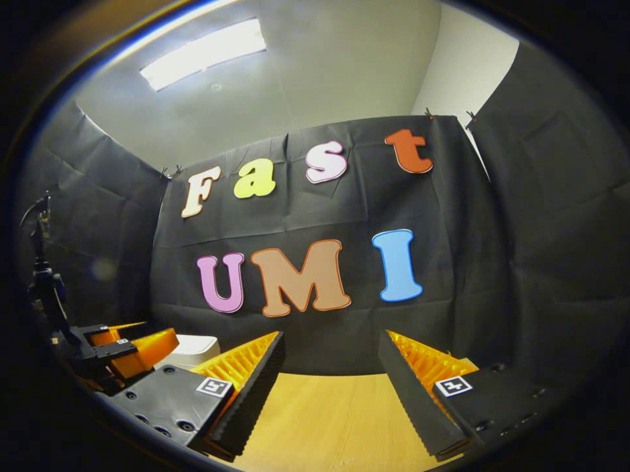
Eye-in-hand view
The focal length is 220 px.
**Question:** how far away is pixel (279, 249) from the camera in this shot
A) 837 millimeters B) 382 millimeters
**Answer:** A

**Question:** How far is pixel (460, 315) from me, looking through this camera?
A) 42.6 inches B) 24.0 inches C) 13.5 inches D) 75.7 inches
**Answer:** B

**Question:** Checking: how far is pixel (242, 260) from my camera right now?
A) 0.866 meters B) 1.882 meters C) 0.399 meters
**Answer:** A

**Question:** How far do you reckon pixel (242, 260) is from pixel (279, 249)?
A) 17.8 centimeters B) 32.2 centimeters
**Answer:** A

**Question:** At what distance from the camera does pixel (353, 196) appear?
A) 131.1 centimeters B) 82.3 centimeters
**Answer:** B

